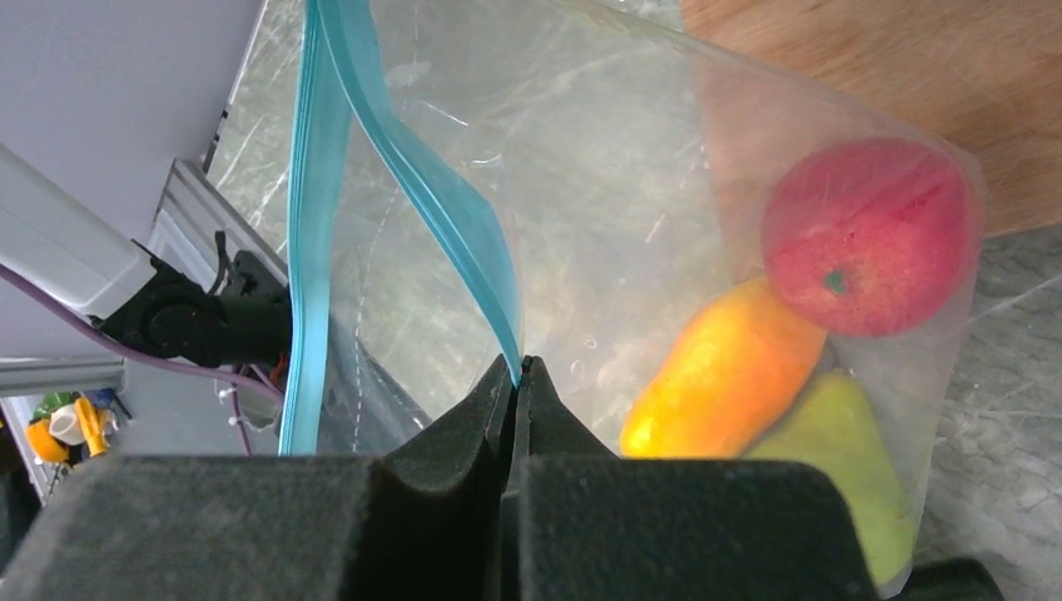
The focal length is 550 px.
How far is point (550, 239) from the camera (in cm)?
36.5
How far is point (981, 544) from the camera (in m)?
0.24
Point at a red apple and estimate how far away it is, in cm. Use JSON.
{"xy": [872, 215], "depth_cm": 22.6}
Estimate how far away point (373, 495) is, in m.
0.04
